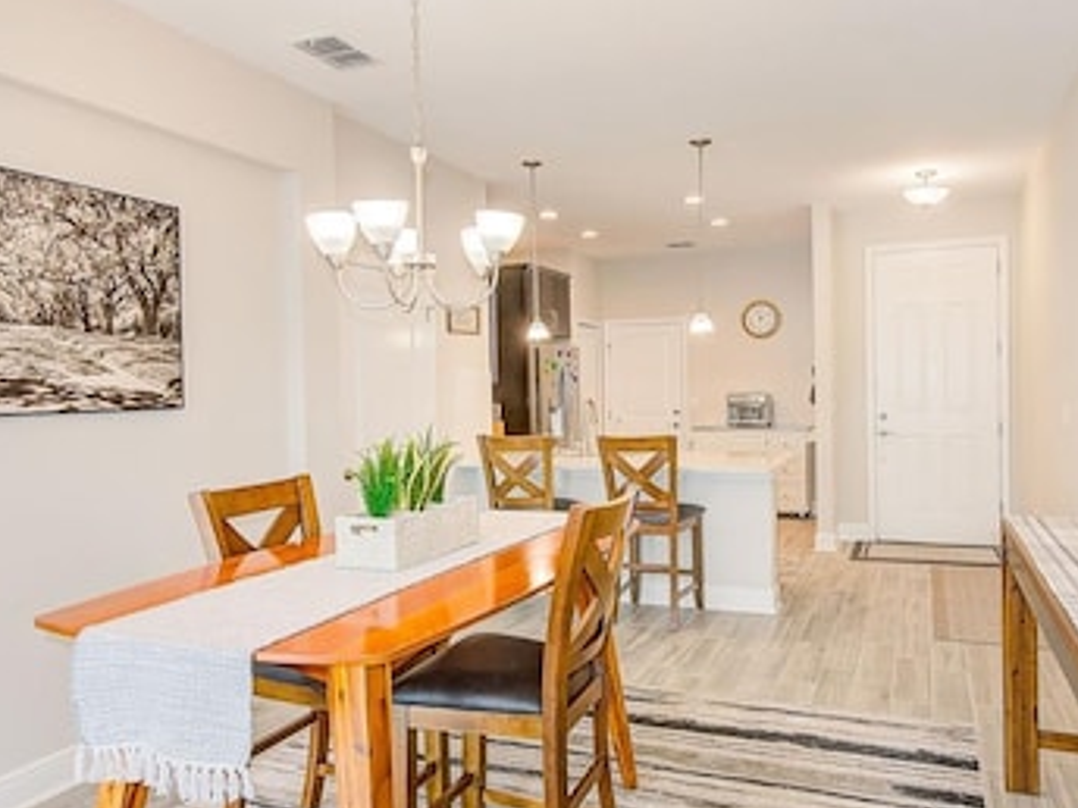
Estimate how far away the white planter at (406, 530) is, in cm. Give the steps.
Edges: (334, 550), (480, 526)
Real size ≈ 35.6 cm
Apparent size = √((480 − 334)² + (550 − 526)²) = 148 px
Focal length ≈ 900 px
Distance = focal length × real size / apparent size = 900 × 35.6 / 148 = 216.5 cm
